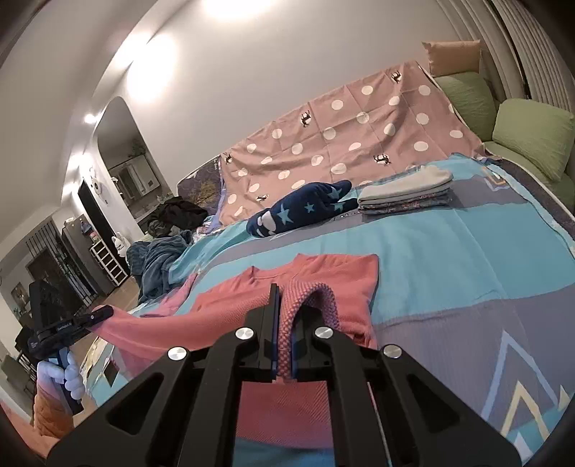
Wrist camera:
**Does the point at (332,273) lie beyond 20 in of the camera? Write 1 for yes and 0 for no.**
0

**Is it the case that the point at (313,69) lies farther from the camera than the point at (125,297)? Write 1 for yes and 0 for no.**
0

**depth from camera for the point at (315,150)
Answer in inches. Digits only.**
43.7

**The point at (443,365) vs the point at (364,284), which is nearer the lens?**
point at (443,365)

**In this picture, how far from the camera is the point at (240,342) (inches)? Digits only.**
2.9

